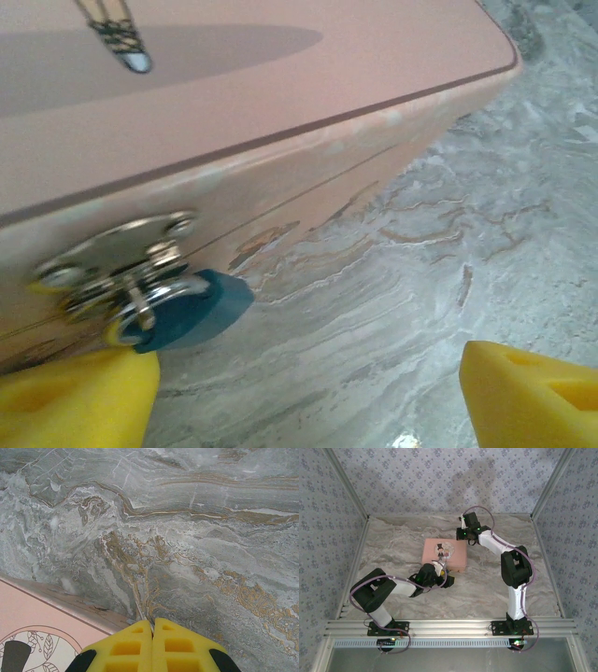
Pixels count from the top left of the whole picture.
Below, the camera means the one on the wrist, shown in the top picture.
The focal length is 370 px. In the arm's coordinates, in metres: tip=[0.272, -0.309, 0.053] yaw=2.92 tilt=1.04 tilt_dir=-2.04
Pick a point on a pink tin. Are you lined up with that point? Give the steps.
Pink tin: at (280, 112)
Spot straight below the gripper: (267, 381)
Error right in the picture ≈ -0.026 m (measured in the arm's xy plane; from this camera angle, the point appears right of the landing spot)
Error up in the picture ≈ 0.028 m
Picture right, in the arm's axes = (cos(yaw), sin(yaw)) = (cos(2.92), sin(2.92)) = (-0.976, 0.220)
Picture up, in the arm's axes = (-sin(yaw), cos(yaw)) = (-0.220, -0.976)
Move = error right × picture right + error up × picture up = -0.026 × (-0.976, 0.220) + 0.028 × (-0.220, -0.976) = (0.019, -0.033) m
New position = tip + move = (0.272, -0.309) + (0.019, -0.033) = (0.291, -0.342) m
Distance to move = √(0.019² + (-0.033)²) = 0.038 m
Lined up (within 0.02 m)? 0.038 ≥ 0.02, so no
